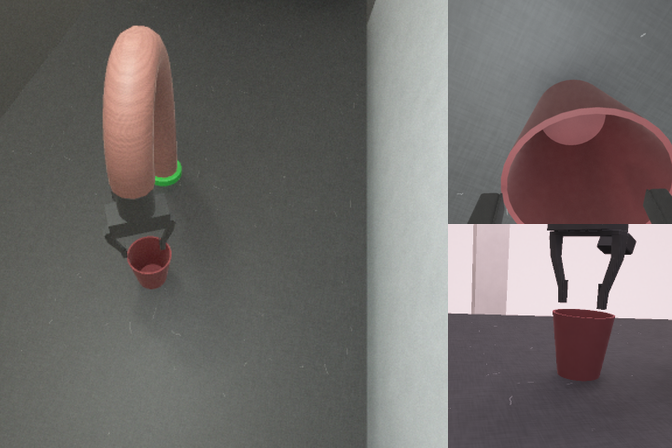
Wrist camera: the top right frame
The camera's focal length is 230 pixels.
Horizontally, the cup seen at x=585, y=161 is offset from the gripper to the right.
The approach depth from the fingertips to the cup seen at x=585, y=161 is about 7 centimetres.
